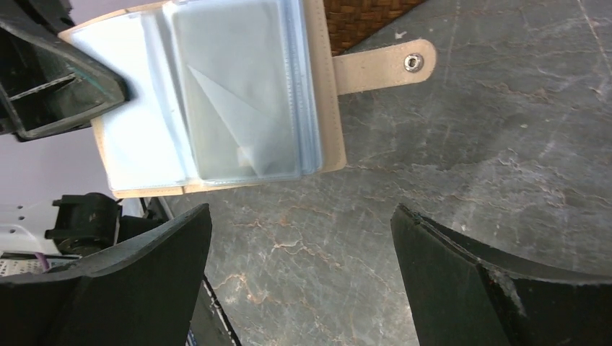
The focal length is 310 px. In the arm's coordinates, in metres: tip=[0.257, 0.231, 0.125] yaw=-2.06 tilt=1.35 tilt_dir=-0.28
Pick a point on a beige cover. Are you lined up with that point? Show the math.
Beige cover: at (370, 70)
Spot straight below the gripper: (411, 240)
Gap right in the image ≈ 0.036 m (measured in the arm's xy plane; from this camera angle, the point appears left of the landing spot)
Gap up in the image ≈ 0.071 m
Image right, in the arm's axes = (cos(yaw), sin(yaw)) = (cos(-2.06), sin(-2.06)) = (-0.470, -0.883)
Image up, in the arm's axes = (-sin(yaw), cos(yaw)) = (0.883, -0.470)
Move = gap right × image right + gap up × image up = 0.036 × (-0.470, -0.883) + 0.071 × (0.883, -0.470) = (0.046, -0.065) m
Goal = tip + move = (0.257, 0.231) + (0.046, -0.065) = (0.303, 0.166) m
Length of the move = √(0.046² + (-0.065)²) = 0.080 m
Lined up (within 0.02 m)? 0.080 ≥ 0.02, so no
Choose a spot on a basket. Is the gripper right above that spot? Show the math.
Basket: at (358, 17)
Spot straight below the gripper: (411, 240)
Gap right in the image ≈ -0.009 m
Gap up in the image ≈ 0.205 m
Image right, in the arm's axes = (cos(yaw), sin(yaw)) = (cos(-2.06), sin(-2.06)) = (-0.470, -0.883)
Image up, in the arm's axes = (-sin(yaw), cos(yaw)) = (0.883, -0.470)
Move = gap right × image right + gap up × image up = -0.009 × (-0.470, -0.883) + 0.205 × (0.883, -0.470) = (0.185, -0.088) m
Goal = tip + move = (0.257, 0.231) + (0.185, -0.088) = (0.442, 0.143) m
Length of the move = √(0.185² + (-0.088)²) = 0.205 m
Lined up (within 0.02 m)? 0.205 ≥ 0.02, so no
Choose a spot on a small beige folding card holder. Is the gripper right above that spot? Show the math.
Small beige folding card holder: at (138, 137)
Spot straight below the gripper: (411, 240)
Gap right in the image ≈ -0.079 m
Gap up in the image ≈ 0.046 m
Image right, in the arm's axes = (cos(yaw), sin(yaw)) = (cos(-2.06), sin(-2.06)) = (-0.470, -0.883)
Image up, in the arm's axes = (-sin(yaw), cos(yaw)) = (0.883, -0.470)
Move = gap right × image right + gap up × image up = -0.079 × (-0.470, -0.883) + 0.046 × (0.883, -0.470) = (0.078, 0.048) m
Goal = tip + move = (0.257, 0.231) + (0.078, 0.048) = (0.335, 0.279) m
Length of the move = √(0.078² + 0.048²) = 0.092 m
Lined up (within 0.02 m)? 0.092 ≥ 0.02, so no
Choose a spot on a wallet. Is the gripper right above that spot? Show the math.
Wallet: at (185, 47)
Spot straight below the gripper: (411, 240)
Gap right in the image ≈ -0.027 m
Gap up in the image ≈ 0.078 m
Image right, in the arm's axes = (cos(yaw), sin(yaw)) = (cos(-2.06), sin(-2.06)) = (-0.470, -0.883)
Image up, in the arm's axes = (-sin(yaw), cos(yaw)) = (0.883, -0.470)
Move = gap right × image right + gap up × image up = -0.027 × (-0.470, -0.883) + 0.078 × (0.883, -0.470) = (0.082, -0.013) m
Goal = tip + move = (0.257, 0.231) + (0.082, -0.013) = (0.339, 0.218) m
Length of the move = √(0.082² + (-0.013)²) = 0.083 m
Lined up (within 0.02 m)? 0.083 ≥ 0.02, so no
